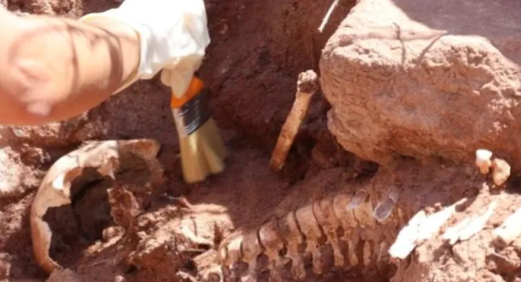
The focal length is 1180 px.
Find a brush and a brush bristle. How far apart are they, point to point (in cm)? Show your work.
Brush: at (197, 133), depth ≈ 126.0 cm
Brush bristle: at (202, 152), depth ≈ 128.2 cm
Offset across the image ≈ 2.1 cm
Depth offset = 128.2 − 126.0 = 2.2 cm
Distance = √(offset across the image² + depth offset²) = √(2.1² + 2.2²) = 3.0 cm
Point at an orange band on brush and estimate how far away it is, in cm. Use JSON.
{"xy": [188, 93], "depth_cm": 123.4}
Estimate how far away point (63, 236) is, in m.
1.33
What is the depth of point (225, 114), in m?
1.35
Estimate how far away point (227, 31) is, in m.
1.38
